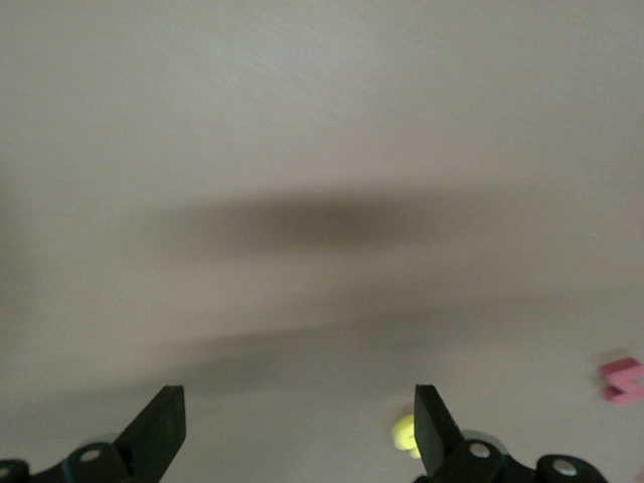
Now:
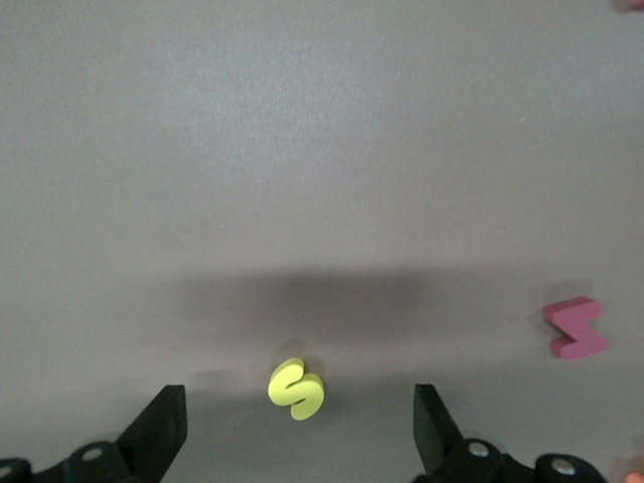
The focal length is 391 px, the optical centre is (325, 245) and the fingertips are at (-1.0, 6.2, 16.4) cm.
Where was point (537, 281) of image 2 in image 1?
[596, 348]
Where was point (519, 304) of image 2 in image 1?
[579, 362]
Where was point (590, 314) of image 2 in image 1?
[637, 374]
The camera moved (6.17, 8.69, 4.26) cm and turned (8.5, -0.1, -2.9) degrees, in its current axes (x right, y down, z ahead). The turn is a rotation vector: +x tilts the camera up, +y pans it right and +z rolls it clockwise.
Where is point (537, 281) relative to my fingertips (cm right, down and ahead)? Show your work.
Same point in image 1: (596, 348)
Lens distortion: small
With the camera's turn undone = (596, 348) rotated by (-8.5, 0.1, 2.9) degrees = (605, 428)
Shift in y = 428 − 281 = 147 px
Pixels from centre = 428 − 245 = 183 px
Depth = (focal length × move down − pixels from centre × move ahead) / shift = (391 × 8.69 − 183 × 4.26) / 147 = (3397.79 − 779.58) / 147 = 2618.21 / 147 = 17.8 cm
Right of the camera ≈ 9.8 cm
Down from the camera ≈ 1.6 cm
Offset = (right, down, depth) − fingertips = (9.8, 1.6, 17.8) − (-1.0, 6.2, 16.4) = (10.8, -4.6, 1.4) cm
Would the fingertips close on that exact spot? no
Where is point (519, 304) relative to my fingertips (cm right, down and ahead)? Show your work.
Same point in image 1: (579, 362)
Lens distortion: small
With the camera's turn undone = (579, 362) rotated by (-8.5, 0.1, 2.9) degrees = (587, 443)
Shift in y = 443 − 304 = 139 px
Pixels from centre = 443 − 245 = 198 px
Depth = (focal length × move down − pixels from centre × move ahead) / shift = (391 × 8.69 − 198 × 4.26) / 139 = (3397.79 − 843.48) / 139 = 2554.31 / 139 = 18.4 cm
Right of the camera = (x − centre x) × depth / focal length = (519 − 325) × 18.4 / 391 = 9.1 cm
Down from the camera = (y − centre y) × depth / focal length = (304 − 245) × 18.4 / 391 = 2.8 cm
Offset = (right, down, depth) − fingertips = (9.1, 2.8, 18.4) − (-1.0, 6.2, 16.4) = (10.1, -3.4, 2.0) cm
Would the fingertips close on that exact spot? no
